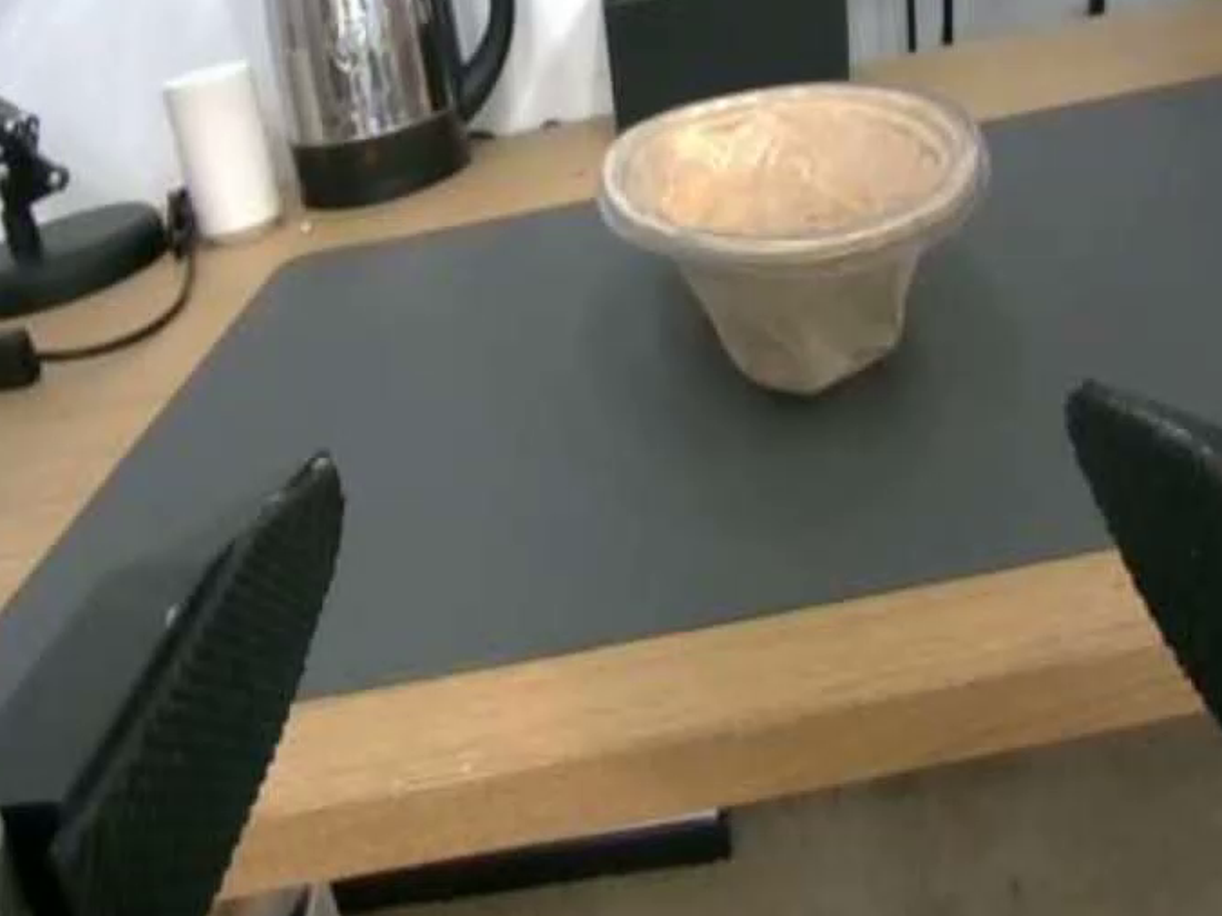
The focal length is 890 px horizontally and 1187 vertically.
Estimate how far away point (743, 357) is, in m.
0.357
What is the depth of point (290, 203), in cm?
76.5
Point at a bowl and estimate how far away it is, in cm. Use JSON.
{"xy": [799, 200], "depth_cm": 43.8}
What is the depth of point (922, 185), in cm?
36.1
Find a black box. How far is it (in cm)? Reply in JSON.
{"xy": [750, 24], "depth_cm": 72.0}
